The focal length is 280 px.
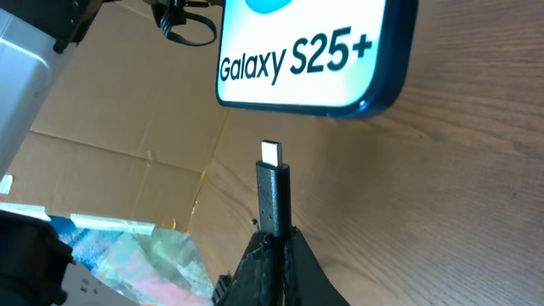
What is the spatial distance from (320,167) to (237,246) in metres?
0.289

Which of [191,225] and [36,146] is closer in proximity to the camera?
[36,146]

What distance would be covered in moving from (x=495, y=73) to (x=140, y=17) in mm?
780

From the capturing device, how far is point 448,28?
33.8cm

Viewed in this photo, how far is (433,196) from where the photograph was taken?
299 mm

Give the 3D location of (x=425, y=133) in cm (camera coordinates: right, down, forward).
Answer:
(18.6, -2.1, 32.6)

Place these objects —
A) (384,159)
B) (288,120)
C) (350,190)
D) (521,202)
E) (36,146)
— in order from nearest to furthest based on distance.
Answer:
(521,202), (384,159), (350,190), (288,120), (36,146)

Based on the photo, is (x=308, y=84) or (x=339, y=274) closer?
(x=308, y=84)

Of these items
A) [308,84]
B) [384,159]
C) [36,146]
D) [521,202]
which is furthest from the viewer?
[36,146]

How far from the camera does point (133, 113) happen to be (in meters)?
0.780

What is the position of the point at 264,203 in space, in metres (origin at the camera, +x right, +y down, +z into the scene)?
(-0.002, 0.017, 0.090)

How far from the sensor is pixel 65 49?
0.200m

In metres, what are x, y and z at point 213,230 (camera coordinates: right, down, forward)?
(-0.150, 0.214, 0.745)

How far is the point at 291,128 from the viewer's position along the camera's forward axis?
57.1cm

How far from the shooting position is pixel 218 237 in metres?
0.709

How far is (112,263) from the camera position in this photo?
0.865 m

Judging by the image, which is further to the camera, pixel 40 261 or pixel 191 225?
pixel 191 225

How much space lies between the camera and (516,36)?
275 millimetres

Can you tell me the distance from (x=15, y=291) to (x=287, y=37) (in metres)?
0.315

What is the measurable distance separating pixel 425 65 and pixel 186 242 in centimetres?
87.8

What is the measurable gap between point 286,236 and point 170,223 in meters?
0.908

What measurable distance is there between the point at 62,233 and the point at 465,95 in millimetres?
997

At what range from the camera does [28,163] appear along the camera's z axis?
28.09 inches
